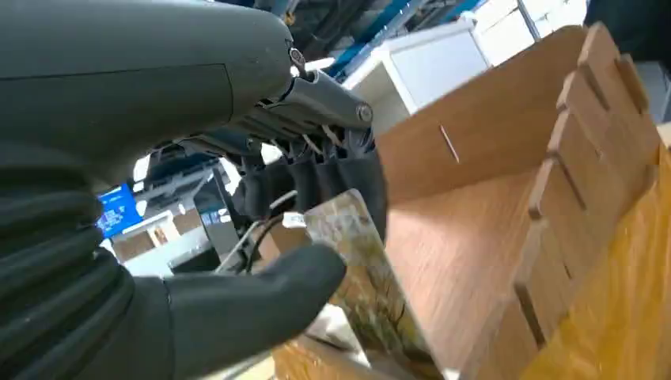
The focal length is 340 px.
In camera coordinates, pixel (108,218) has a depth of 3.933m.
